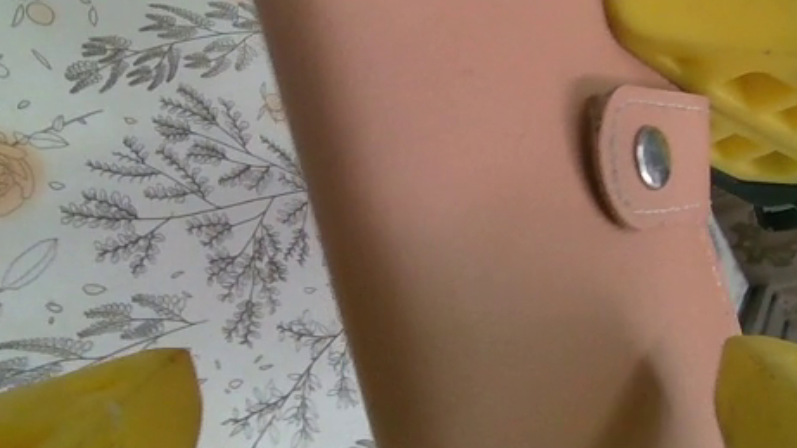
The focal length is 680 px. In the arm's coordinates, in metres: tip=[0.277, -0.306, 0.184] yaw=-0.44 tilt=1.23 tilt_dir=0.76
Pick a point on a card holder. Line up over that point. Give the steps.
Card holder: at (474, 182)
Where the gripper would land: (458, 375)
Gap right in the picture ≈ -0.017 m (as if seen from straight overhead; perspective puts the point's pixel right of the landing spot)
Gap up in the picture ≈ 0.015 m
Picture right, in the arm's axes = (cos(yaw), sin(yaw)) = (cos(-0.44), sin(-0.44)) = (0.905, -0.426)
Picture up, in the arm's axes = (-sin(yaw), cos(yaw)) = (0.426, 0.905)
Move = gap right × picture right + gap up × picture up = -0.017 × (0.905, -0.426) + 0.015 × (0.426, 0.905) = (-0.009, 0.021) m
Target = tip + move = (0.277, -0.306) + (-0.009, 0.021) = (0.268, -0.285) m
Distance to move = √((-0.009)² + 0.021²) = 0.023 m
Lined up already (within 0.02 m)? 0.023 ≥ 0.02, so no
